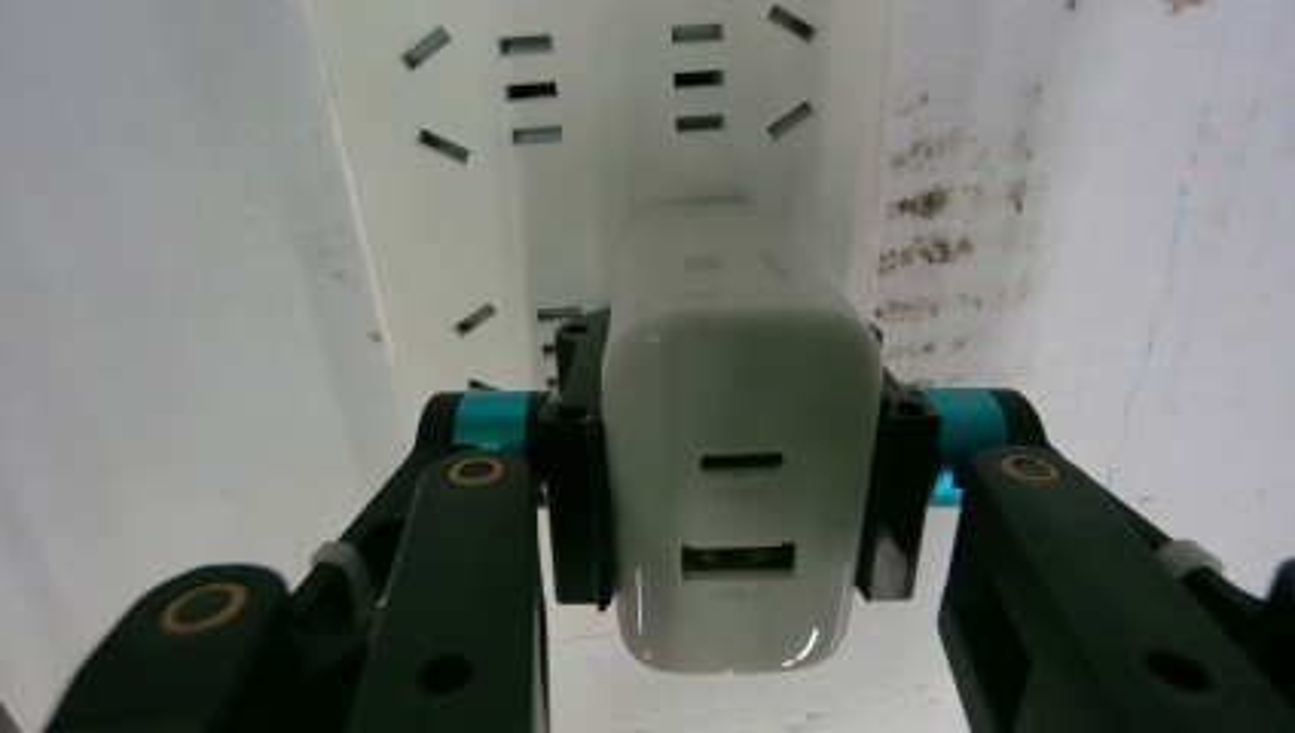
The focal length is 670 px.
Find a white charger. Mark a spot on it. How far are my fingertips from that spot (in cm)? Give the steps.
Where the fingertips would meet: at (699, 404), depth ≈ 11.2 cm
White charger: at (740, 358), depth ≈ 7.1 cm
Forward = object depth − fingertip depth = 7.1 − 11.2 = -4.1 cm
Right of the fingertips ≈ 0.1 cm
Down from the fingertips ≈ -0.7 cm
Total distance = √(forward² + right² + down²) = √((-4.1)² + 0.1² + (-0.7)²) = 4.2 cm
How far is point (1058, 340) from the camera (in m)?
0.157
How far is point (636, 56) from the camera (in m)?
0.098
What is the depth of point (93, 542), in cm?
15.7
